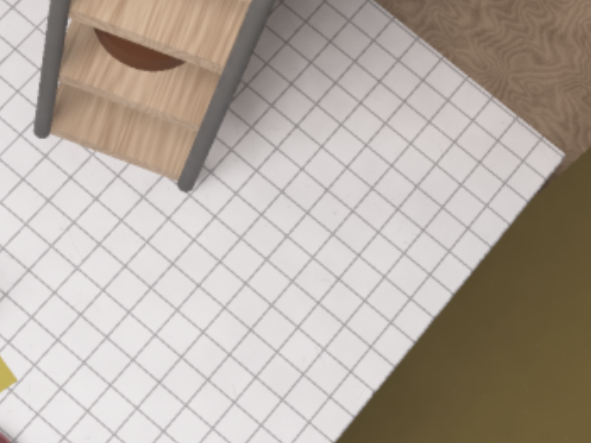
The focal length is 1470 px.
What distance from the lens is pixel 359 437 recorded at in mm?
2218

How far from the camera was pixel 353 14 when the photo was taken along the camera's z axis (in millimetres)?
1582

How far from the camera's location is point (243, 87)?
152.7cm

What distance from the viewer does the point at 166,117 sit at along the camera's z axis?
1.35 metres
